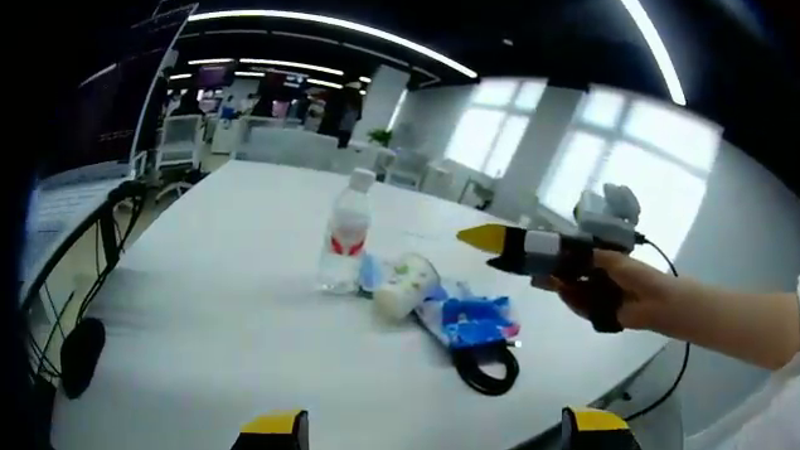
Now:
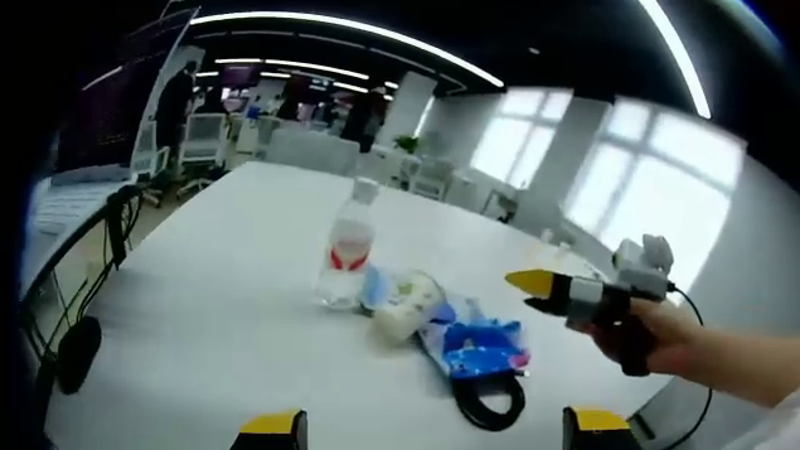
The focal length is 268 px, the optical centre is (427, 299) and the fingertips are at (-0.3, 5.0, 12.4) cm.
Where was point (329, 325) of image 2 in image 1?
[330, 309]
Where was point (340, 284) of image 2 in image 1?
[340, 269]
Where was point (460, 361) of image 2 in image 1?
[457, 332]
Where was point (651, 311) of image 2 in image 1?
[619, 264]
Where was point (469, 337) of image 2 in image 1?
[462, 311]
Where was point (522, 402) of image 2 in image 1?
[516, 370]
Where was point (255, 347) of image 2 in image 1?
[260, 333]
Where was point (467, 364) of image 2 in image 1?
[463, 335]
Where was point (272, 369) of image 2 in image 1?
[279, 353]
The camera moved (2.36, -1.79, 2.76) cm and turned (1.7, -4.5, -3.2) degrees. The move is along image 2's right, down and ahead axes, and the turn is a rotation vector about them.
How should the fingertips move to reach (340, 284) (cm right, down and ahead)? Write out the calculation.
In image 1: (340, 269)
Lens distortion: small
Without the rotation = (340, 269) rotated by (-1.7, 4.5, 3.2) degrees = (364, 273)
Parallax in x = 364 - 340 = 24 px
Pixels from centre = 364 - 427 = -63 px
Depth = (focal length * move right - pixels from centre * move ahead) / parallax = (268 * 2.36 - (-63) * 2.76) / 24 = (632.48 - (-173.88)) / 24 = 806.36 / 24 = 33.6 cm
Right of the camera: about -11.4 cm
Down from the camera: about -2.0 cm
Offset = (right, down, depth) - fingertips = (-11.4, -2.0, 33.6) - (-0.3, 5.0, 12.4) = (-11.1, -7.0, 21.2) cm
Would the fingertips close on that exact spot? no
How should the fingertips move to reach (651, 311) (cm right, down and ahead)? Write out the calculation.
In image 1: (619, 264)
Lens distortion: too large to triangulate
Depth by eye: about 19.5 cm
Right of the camera: about 22.0 cm
Down from the camera: about 1.2 cm
Offset = (right, down, depth) - fingertips = (22.0, 1.2, 19.5) - (-0.3, 5.0, 12.4) = (22.3, -3.8, 7.1) cm
Would the fingertips close on that exact spot? no
